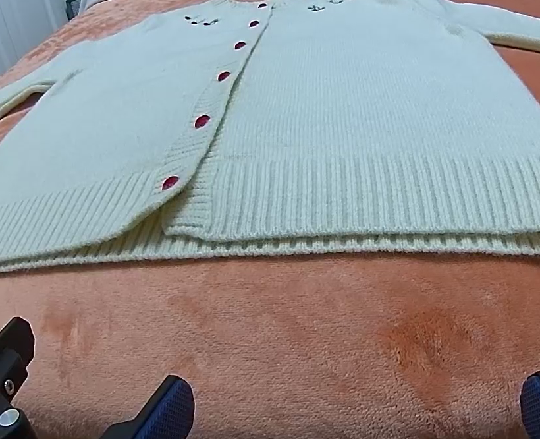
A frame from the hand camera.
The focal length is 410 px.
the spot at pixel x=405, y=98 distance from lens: 27 cm
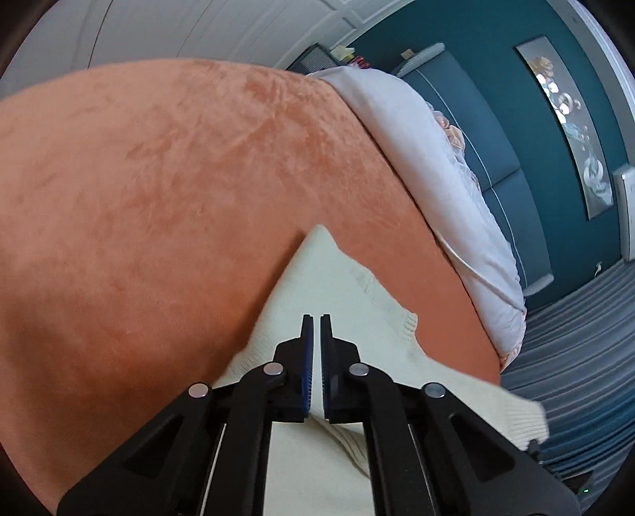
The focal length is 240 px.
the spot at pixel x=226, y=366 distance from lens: 15 cm
